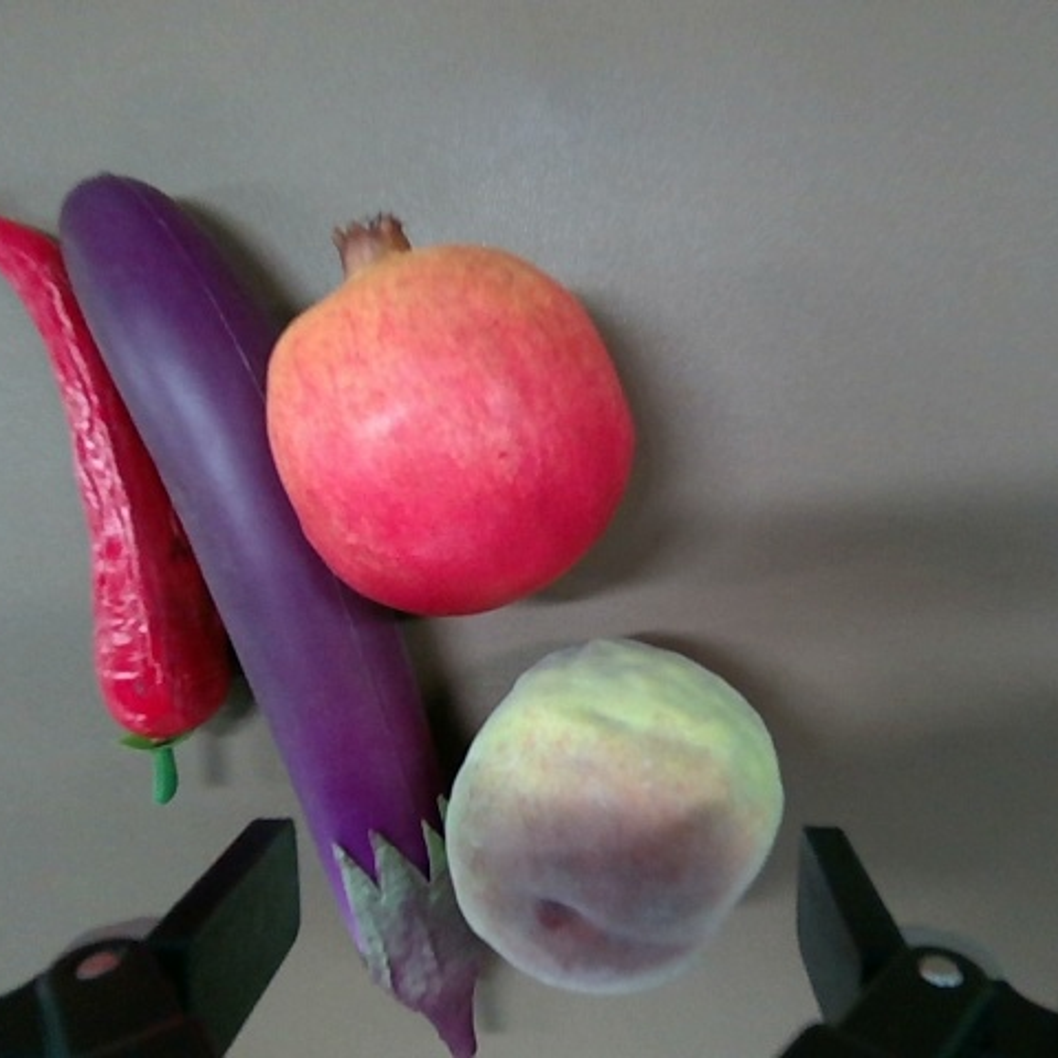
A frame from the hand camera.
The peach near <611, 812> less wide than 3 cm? No
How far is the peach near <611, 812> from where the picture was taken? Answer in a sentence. The peach near <611, 812> has a depth from the camera of 0.166 m.
